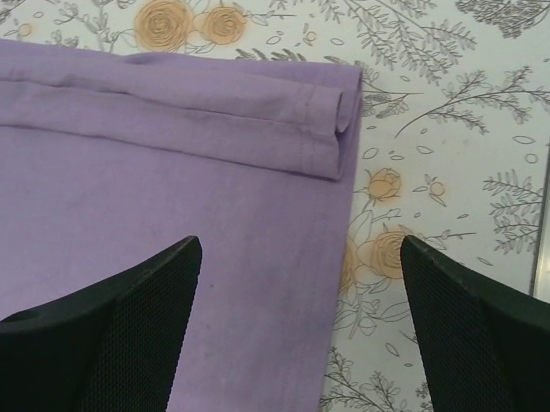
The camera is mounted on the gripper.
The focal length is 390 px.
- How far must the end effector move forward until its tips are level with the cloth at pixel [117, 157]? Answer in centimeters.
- About 9.0 centimeters.
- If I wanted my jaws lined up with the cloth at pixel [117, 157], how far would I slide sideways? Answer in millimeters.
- Best guess: 113 millimeters left.
